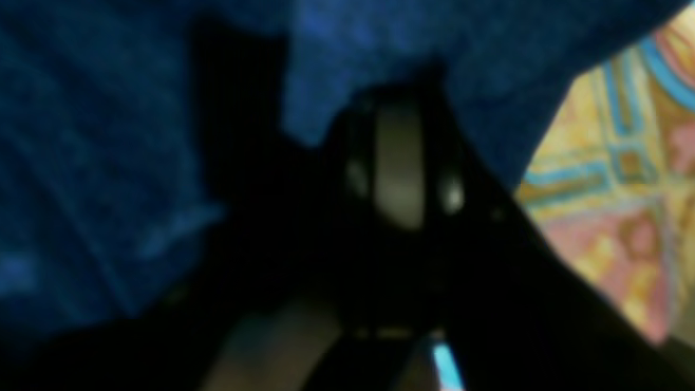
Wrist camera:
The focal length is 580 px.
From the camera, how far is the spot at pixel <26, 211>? 0.095 meters
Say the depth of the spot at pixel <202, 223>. 0.098 meters
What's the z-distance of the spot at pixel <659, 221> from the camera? 0.116 meters
